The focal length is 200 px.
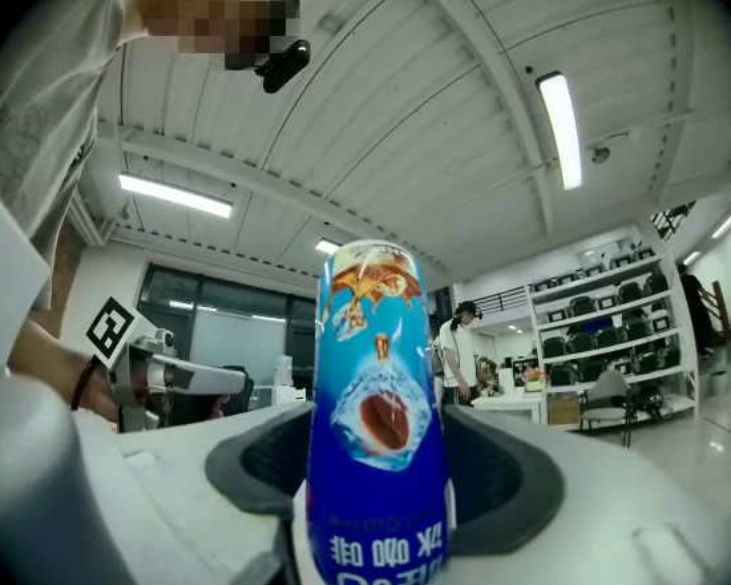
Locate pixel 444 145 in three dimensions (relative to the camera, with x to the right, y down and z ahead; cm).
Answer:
(69.2, -134.7, 152.9)

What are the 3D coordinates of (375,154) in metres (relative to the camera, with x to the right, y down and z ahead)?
(0.077, -1.271, 1.666)

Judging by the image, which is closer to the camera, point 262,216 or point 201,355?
point 262,216

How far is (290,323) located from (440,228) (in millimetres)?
3209

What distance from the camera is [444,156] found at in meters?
1.630

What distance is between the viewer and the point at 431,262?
3.446m

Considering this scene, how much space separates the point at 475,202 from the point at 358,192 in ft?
4.650

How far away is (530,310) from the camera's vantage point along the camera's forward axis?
212.1 centimetres

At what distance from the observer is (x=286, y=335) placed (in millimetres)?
3734

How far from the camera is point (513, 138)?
132.3cm

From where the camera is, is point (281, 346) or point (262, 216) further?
point (281, 346)

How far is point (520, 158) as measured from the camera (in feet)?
4.918

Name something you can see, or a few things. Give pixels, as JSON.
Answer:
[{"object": "blue snack packet", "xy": [379, 472]}]

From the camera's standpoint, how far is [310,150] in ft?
5.241

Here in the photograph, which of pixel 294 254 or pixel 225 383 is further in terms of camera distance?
pixel 294 254

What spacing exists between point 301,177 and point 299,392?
2687 millimetres

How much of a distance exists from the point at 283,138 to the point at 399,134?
982 mm

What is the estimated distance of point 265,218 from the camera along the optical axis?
93.67 inches
